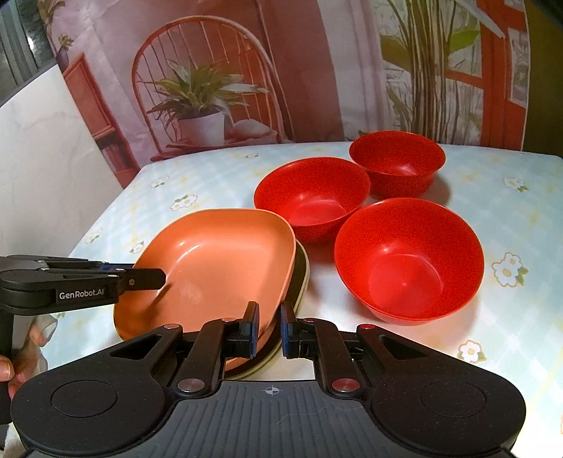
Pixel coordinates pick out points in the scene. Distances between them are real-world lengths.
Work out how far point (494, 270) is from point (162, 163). 0.653 m
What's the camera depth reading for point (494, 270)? 0.183 m
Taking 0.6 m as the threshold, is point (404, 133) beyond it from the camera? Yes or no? no
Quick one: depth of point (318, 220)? 0.285 m
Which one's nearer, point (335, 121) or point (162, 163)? point (335, 121)
